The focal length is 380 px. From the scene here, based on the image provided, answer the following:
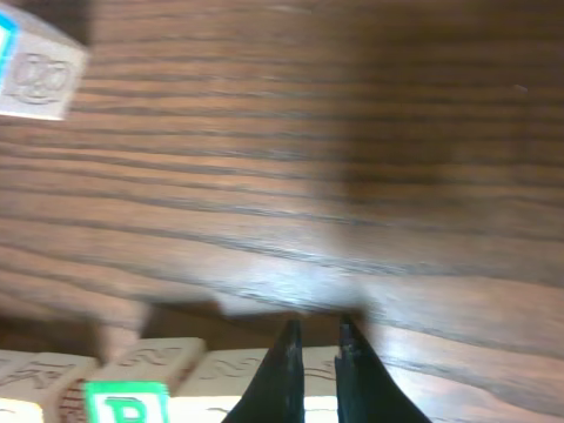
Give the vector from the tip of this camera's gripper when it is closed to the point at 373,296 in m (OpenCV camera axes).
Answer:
(0.026, -0.004, 0.039)

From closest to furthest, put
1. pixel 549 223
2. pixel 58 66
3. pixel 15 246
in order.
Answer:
pixel 549 223, pixel 58 66, pixel 15 246

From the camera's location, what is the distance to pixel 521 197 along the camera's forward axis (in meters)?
0.117

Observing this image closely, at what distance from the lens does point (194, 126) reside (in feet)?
0.460

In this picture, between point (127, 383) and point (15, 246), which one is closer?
point (127, 383)

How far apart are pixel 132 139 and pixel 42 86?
0.107 ft

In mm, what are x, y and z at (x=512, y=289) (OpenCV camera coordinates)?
(77, 26, 122)

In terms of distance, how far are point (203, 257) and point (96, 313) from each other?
0.180 feet

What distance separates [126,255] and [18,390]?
0.060 m

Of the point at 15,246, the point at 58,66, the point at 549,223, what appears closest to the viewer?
the point at 549,223

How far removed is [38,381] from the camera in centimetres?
15.0

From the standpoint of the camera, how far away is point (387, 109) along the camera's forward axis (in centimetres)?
12.3

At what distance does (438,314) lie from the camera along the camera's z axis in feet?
0.422

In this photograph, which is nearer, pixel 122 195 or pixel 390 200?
pixel 390 200

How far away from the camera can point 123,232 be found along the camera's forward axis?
0.154m

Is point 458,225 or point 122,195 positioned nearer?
point 458,225

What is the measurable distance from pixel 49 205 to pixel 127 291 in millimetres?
47

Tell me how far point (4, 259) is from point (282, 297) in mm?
122

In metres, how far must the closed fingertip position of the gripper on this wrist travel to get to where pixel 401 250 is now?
0.053

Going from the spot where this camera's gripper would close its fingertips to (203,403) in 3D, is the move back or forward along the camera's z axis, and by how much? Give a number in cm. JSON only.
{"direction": "forward", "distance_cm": 2.6}

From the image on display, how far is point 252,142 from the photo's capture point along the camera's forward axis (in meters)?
0.136

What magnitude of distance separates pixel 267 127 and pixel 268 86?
0.046 ft

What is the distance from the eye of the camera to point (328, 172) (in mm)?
131

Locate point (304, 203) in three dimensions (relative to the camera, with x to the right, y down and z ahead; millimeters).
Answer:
(8, -3, 135)

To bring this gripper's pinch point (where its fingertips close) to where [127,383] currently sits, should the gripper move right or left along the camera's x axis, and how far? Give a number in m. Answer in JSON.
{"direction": "left", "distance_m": 0.056}

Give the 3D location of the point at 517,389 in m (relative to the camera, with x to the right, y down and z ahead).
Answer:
(0.082, 0.062, 0.126)

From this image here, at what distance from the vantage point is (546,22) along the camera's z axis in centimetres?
10.9
